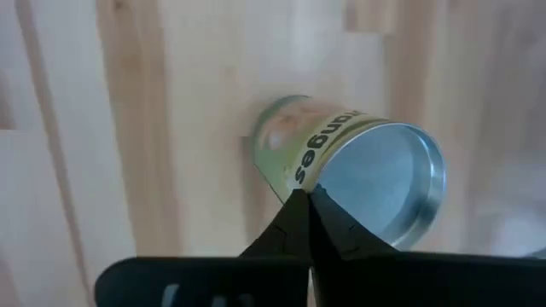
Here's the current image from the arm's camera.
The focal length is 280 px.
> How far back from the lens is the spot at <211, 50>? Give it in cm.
19.8
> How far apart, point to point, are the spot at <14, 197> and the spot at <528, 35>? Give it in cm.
45.7
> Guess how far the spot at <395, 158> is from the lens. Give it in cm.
13.6
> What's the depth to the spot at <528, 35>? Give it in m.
0.267
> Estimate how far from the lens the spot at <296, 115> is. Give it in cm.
16.9
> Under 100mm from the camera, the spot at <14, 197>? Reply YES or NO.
NO
